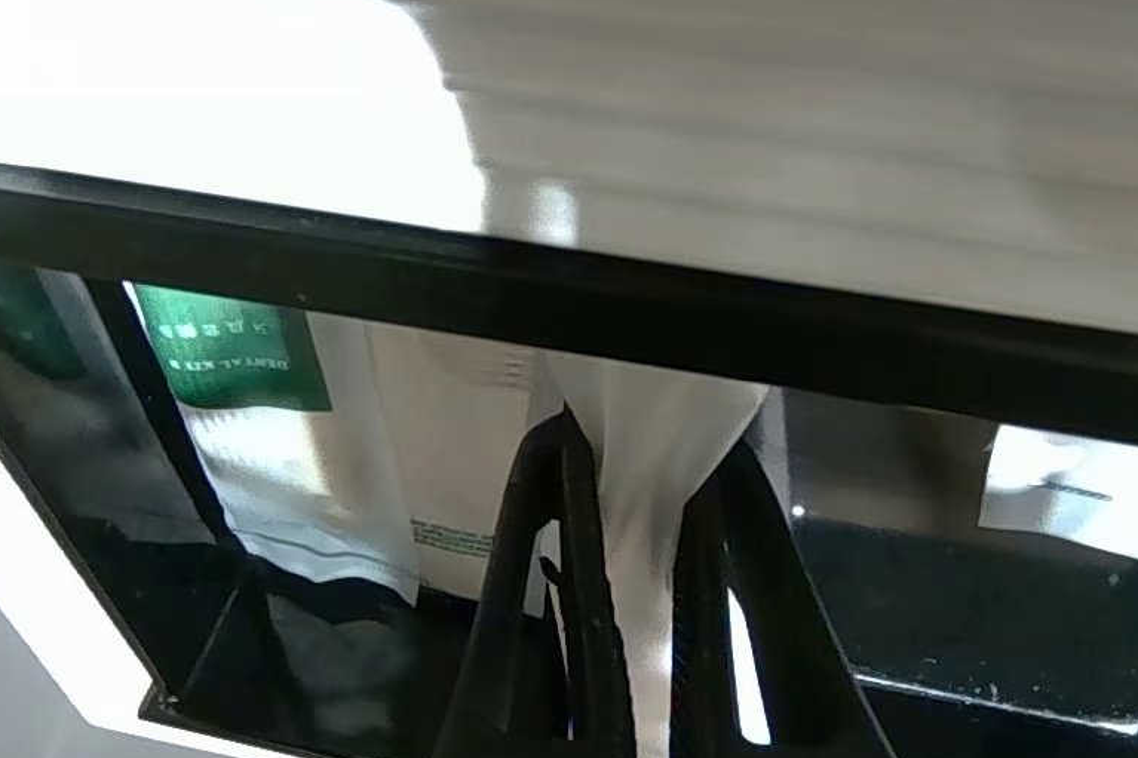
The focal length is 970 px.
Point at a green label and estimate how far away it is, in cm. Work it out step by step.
Position in the image: (232, 343)
Opposite edges: (152, 343), (320, 368)
Size in the image = sqrt((320 - 152)**2 + (368 - 343)**2) = 170 px
Actual size ~ 2.5 cm
Distance = focal length * actual size / size in the image = 970 * 2.5 / 170 = 14.3 cm
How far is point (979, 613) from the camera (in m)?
0.181
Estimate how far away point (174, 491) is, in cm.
18.9
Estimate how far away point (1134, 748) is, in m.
0.198
